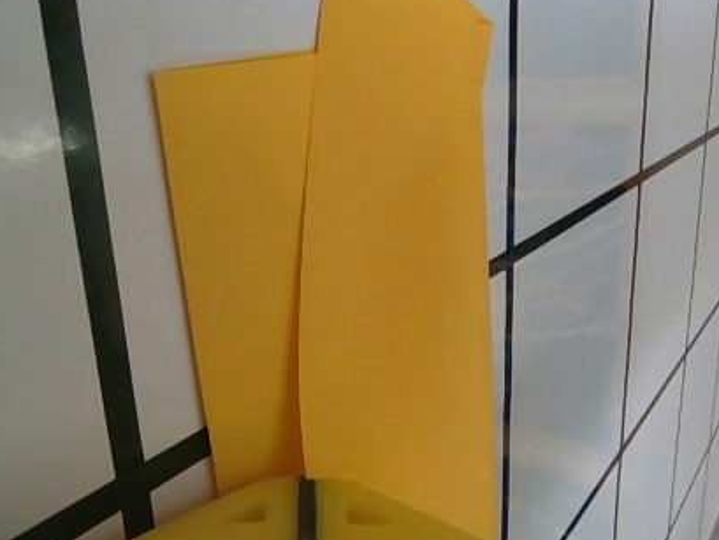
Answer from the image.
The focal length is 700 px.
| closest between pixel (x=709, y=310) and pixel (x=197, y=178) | pixel (x=197, y=178) |
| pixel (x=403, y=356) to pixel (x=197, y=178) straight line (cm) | 4.8 |
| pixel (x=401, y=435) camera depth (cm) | 11.2 |
